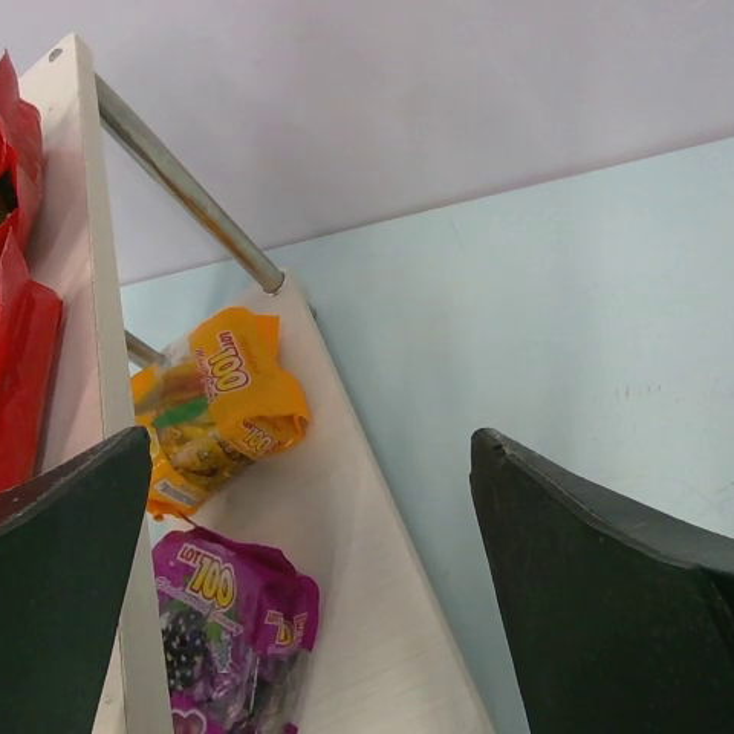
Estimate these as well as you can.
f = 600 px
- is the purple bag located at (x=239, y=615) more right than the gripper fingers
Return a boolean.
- false
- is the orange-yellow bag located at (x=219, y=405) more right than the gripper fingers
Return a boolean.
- false
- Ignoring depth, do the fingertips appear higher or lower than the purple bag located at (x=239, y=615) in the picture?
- higher
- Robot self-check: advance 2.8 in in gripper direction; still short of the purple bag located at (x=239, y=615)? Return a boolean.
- false
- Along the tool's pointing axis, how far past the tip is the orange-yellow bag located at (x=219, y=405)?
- 200 mm
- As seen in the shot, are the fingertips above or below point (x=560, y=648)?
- above
